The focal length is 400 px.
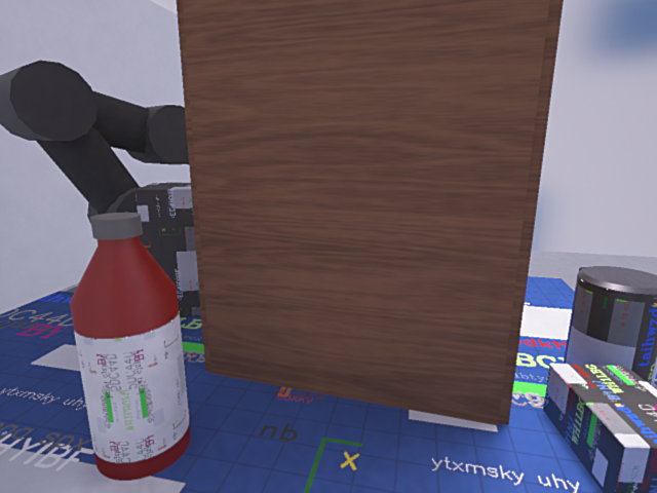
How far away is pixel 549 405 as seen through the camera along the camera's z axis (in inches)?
13.65

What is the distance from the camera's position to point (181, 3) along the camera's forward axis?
0.336 metres

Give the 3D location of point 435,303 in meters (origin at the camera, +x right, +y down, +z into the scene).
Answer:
(0.088, 0.047, 0.330)

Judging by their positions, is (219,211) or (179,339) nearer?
(179,339)

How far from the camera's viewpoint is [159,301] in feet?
0.886

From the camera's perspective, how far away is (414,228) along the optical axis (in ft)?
1.053

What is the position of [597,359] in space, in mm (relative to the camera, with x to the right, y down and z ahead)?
(248, 104, 372)

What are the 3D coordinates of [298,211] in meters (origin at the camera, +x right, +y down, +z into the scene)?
(-0.026, -0.030, 0.346)

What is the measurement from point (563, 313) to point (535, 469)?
33.2cm

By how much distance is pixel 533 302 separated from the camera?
60.6 cm

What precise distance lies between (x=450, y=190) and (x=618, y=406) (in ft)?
0.643

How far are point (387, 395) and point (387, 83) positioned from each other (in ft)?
0.862

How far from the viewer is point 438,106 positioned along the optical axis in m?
0.295

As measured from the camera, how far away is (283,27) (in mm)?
314

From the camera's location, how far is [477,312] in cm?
32.2

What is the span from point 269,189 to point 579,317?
0.315 metres

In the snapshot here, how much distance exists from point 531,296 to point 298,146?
48.0 cm

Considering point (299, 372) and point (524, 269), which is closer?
point (524, 269)

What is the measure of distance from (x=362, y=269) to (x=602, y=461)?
8.36 inches

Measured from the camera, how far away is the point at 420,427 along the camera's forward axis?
0.337m

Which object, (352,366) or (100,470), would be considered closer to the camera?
(100,470)
